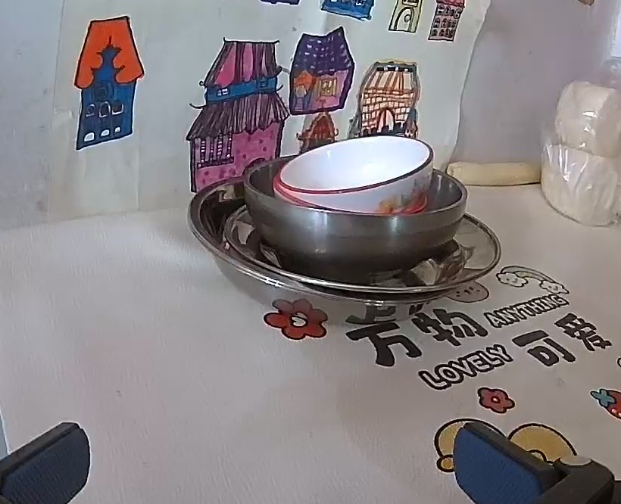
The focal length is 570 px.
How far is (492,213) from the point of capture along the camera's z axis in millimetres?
502

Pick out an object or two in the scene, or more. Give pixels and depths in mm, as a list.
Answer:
- white cloth (143, 346): 247 mm

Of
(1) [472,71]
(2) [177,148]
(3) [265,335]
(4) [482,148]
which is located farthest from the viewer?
(4) [482,148]

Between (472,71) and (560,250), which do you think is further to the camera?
(472,71)

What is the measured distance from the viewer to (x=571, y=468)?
3.60 inches

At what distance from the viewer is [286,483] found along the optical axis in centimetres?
19.1

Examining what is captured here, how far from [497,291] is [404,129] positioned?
0.626 ft

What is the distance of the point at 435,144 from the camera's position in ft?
1.72

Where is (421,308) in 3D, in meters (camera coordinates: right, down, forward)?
(0.065, 0.032, 0.325)

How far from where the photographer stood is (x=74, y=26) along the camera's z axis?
289 mm

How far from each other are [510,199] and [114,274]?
1.316 ft

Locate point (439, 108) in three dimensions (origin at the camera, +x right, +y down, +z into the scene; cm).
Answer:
(12.2, -13.5, 51.3)

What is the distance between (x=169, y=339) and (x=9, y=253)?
0.384 ft

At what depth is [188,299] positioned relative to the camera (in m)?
0.29

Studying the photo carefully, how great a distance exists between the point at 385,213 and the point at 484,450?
0.18m

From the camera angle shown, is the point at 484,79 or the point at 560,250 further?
the point at 484,79

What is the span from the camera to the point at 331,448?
0.21 metres

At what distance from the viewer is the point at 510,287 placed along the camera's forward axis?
1.229 feet
